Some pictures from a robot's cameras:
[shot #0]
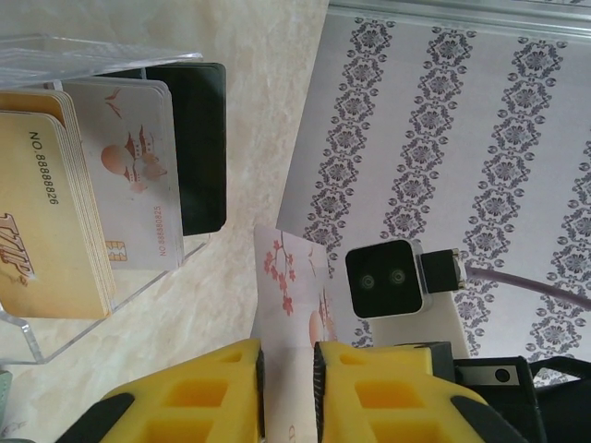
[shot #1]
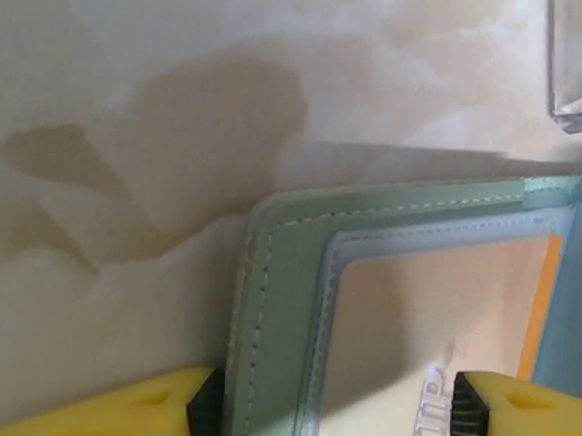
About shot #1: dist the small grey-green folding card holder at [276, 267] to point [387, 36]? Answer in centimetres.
roughly 4.0 centimetres
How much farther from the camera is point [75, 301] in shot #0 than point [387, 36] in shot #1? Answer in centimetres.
5.4 centimetres
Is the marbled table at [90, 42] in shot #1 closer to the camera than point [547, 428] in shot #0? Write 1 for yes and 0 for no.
1
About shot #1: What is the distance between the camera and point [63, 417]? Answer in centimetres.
roughly 7.6 centimetres
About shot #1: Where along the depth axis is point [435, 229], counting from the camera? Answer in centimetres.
roughly 9.6 centimetres
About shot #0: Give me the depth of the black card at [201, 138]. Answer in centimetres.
roughly 16.7 centimetres
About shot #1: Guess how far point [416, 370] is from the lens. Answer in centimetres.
roughly 10.3 centimetres
